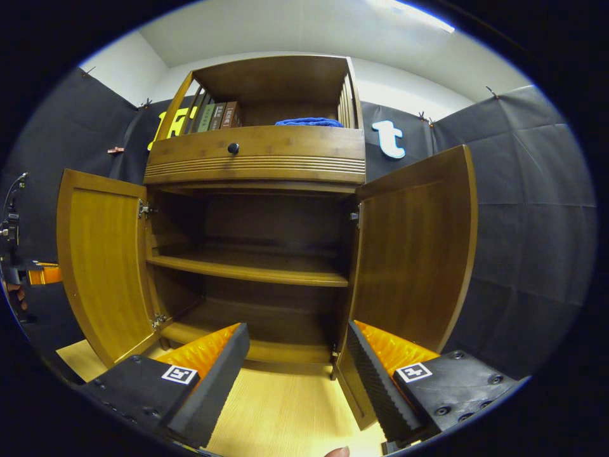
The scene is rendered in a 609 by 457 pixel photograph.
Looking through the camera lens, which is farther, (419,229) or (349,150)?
(349,150)

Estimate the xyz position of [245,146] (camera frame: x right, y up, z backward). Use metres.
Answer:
(-0.127, 0.202, -0.397)

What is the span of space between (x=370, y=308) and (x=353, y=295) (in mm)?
83

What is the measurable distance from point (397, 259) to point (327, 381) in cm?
51.2

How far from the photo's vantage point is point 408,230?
23.0cm

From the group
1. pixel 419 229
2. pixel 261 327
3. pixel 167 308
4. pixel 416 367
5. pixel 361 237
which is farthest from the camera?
pixel 261 327

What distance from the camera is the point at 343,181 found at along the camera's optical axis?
1.305 ft

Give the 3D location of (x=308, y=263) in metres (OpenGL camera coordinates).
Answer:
(0.013, -0.122, -0.624)

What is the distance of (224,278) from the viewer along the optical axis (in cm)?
80.1

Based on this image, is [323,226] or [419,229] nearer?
[419,229]

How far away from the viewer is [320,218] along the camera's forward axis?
31.19 inches

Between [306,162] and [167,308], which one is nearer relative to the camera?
[306,162]

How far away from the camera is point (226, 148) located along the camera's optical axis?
396 millimetres

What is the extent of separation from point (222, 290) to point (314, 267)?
0.489 metres

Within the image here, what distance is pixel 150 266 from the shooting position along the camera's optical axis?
1.430 feet

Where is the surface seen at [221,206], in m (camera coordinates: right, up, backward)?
(-0.339, 0.103, -0.777)

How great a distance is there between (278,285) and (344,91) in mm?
903

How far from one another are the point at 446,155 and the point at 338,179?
0.258m

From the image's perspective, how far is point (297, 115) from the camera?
0.797 meters

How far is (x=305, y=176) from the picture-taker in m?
0.397

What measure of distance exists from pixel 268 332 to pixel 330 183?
22.66 inches

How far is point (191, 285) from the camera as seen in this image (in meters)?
0.684

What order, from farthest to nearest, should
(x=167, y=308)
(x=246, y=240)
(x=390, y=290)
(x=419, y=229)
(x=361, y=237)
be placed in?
1. (x=246, y=240)
2. (x=167, y=308)
3. (x=361, y=237)
4. (x=390, y=290)
5. (x=419, y=229)
